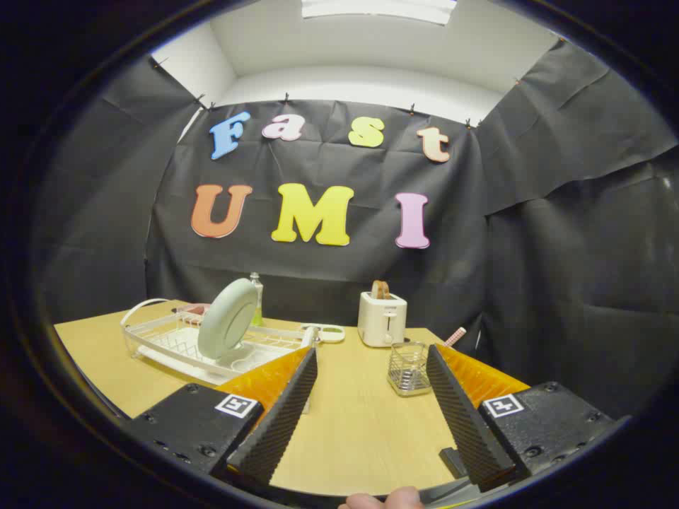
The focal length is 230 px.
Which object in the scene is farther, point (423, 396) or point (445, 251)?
point (445, 251)

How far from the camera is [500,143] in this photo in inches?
32.09

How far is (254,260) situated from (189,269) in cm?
36.8

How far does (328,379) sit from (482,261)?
961 mm

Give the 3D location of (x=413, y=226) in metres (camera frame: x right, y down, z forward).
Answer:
(0.340, -0.152, 1.016)

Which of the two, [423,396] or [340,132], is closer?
[423,396]

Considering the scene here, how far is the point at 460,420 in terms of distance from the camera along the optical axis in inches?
2.40

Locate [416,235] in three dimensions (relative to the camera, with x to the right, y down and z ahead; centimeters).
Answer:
(35.5, -10.2, 101.1)

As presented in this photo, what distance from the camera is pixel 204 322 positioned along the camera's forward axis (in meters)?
0.31

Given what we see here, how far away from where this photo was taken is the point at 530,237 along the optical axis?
65.6 centimetres

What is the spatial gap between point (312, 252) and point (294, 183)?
383mm

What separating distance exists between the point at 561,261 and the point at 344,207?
925 mm

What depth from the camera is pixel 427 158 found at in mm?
1061

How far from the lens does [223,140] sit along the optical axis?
98.5cm

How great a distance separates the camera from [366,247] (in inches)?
39.46

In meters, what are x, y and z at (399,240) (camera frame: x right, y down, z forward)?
(0.269, -0.076, 1.008)

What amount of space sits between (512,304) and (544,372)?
387 mm

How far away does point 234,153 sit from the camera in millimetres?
1000

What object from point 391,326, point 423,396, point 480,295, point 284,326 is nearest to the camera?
point 423,396

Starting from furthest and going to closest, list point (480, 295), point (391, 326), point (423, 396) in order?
point (480, 295) > point (391, 326) > point (423, 396)

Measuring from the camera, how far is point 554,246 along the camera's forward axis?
520 mm

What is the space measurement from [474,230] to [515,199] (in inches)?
11.55
